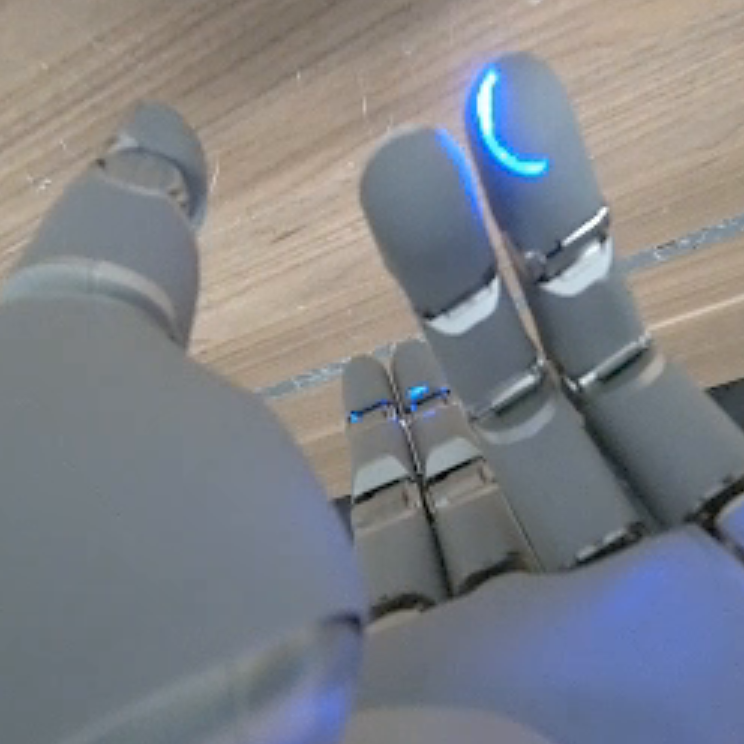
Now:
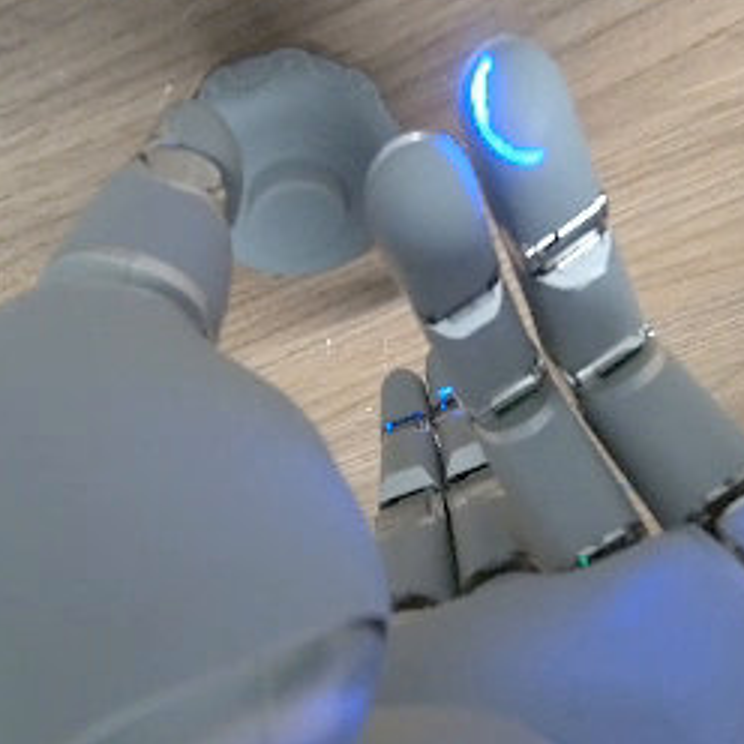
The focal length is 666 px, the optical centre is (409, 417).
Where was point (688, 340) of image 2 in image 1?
[693, 74]
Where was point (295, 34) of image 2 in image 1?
out of view
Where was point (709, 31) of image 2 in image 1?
out of view
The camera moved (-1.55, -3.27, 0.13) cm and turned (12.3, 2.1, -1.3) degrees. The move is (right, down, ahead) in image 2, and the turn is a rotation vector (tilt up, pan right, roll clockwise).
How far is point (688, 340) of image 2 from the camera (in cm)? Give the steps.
Same point in image 1: (693, 74)
Lens distortion: small, but non-square pixels can throw off triangulation
Depth ≈ 28.8 cm
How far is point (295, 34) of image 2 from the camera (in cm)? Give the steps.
Same point in image 1: out of view, so can't triangulate
Depth ≈ 15.8 cm
